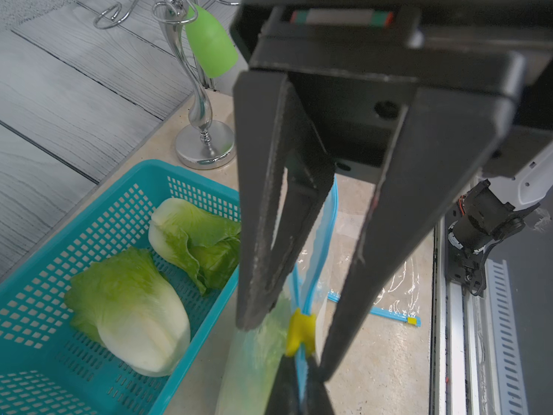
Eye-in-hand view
1. How far away does the teal basket at pixel column 108, row 229 sit from the point where this was shot? Report lengths in m. Roughly is fine.
Its depth is about 0.40 meters.
2. How far away does the point at column 56, row 71 sit from the point where this was shot? Report lengths in m. Roughly is fine.
Its depth is about 0.46 meters.
3. How far away does the point at column 112, row 144 sit from the point where this was shot? Report lengths in m. Roughly is fine.
Its depth is about 0.57 meters.
4. How far away does the point at column 252, row 238 sit from the point where this was shot? Report lengths in m. Roughly is fine.
Its depth is about 0.08 meters.
5. How far away does the point at column 442, row 404 sit from the point where this was shot? Report lengths in m. Roughly is fine.
Its depth is about 0.33 meters.
6. How far away does the point at column 115, row 329 sit from the point where this was shot? Report lengths in m. Roughly is fine.
Its depth is about 0.30 meters.
